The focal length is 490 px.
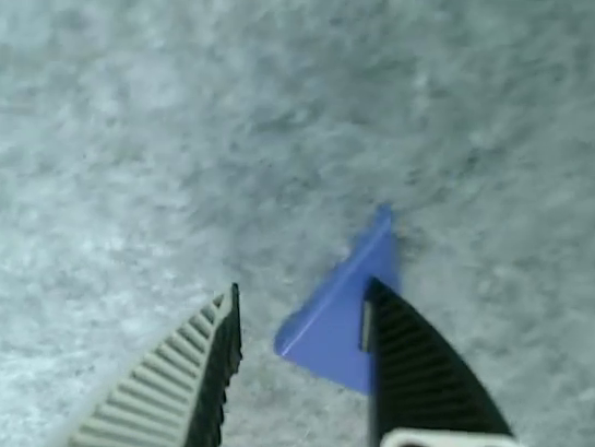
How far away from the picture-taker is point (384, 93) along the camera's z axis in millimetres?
105

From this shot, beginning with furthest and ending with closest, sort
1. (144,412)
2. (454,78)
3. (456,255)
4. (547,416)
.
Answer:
(547,416) → (456,255) → (454,78) → (144,412)

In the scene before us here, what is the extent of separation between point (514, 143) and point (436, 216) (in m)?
0.024

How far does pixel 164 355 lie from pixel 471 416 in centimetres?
5.9

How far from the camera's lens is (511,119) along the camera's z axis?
0.364 feet

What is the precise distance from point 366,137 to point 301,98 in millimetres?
17

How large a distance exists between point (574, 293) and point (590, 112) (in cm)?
5.4

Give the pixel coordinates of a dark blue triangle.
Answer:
(336, 320)

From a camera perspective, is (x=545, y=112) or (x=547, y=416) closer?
(x=545, y=112)

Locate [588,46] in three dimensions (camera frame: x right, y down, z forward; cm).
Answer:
(6.0, -3.7, 10.4)

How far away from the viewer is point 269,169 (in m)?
0.112

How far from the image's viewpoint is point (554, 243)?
130mm

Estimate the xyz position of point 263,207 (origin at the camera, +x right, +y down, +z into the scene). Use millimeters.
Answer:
(-8, -4, 116)

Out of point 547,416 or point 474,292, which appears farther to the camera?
point 547,416

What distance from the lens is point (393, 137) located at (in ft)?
0.362

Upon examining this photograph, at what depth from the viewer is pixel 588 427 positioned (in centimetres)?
17.3

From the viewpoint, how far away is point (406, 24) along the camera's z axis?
9.9cm

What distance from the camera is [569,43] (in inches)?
4.08
